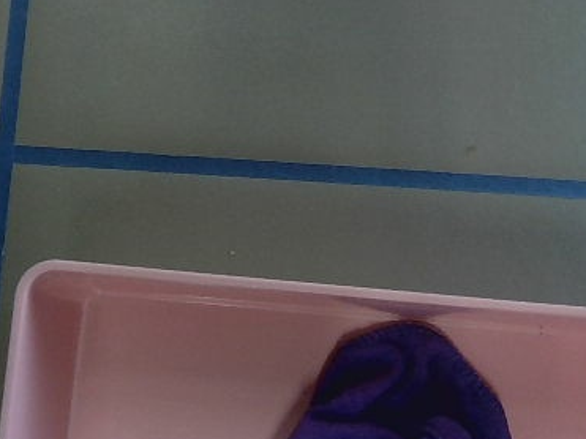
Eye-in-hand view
camera range to the surface at [179, 150] (mm): 401
the surface at [179, 150] to the surface at [116, 82] dist (mm): 52
the surface at [550, 46] range from camera (mm): 433
the surface at [187, 419]–the surface at [433, 226] distance (mm): 170
the surface at [67, 378] to the surface at [550, 46] dist (mm): 327
the surface at [187, 419] z-depth (mm): 383
